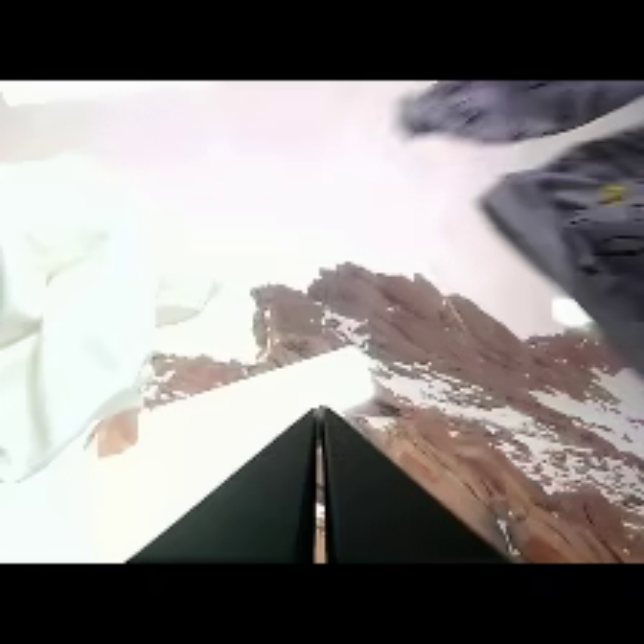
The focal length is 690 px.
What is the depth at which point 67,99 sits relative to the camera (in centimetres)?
82.1

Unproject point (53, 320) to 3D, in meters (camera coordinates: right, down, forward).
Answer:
(-0.215, -0.011, 0.600)

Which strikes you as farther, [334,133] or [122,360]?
[334,133]

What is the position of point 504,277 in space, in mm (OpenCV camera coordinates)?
(236, -64, 798)

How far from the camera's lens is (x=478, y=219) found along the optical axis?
2.772 feet

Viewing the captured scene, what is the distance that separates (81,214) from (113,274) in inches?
2.74

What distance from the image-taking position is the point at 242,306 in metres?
0.72

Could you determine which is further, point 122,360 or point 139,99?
point 139,99

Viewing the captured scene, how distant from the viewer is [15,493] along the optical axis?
594mm

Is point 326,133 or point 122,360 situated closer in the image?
point 122,360

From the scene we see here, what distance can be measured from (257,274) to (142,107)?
271 mm

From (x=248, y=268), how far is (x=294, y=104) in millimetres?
270

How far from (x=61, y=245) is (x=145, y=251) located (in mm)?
85

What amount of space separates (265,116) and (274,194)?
12.7 cm

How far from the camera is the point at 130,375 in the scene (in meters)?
0.61

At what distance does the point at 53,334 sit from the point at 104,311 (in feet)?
0.16

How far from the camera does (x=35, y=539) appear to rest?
57.8cm

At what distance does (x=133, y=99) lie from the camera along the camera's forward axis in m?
0.84

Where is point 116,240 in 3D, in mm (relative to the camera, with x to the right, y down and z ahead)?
(-175, -89, 659)

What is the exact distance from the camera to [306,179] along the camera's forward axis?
2.718 ft

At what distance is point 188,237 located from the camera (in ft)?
2.47
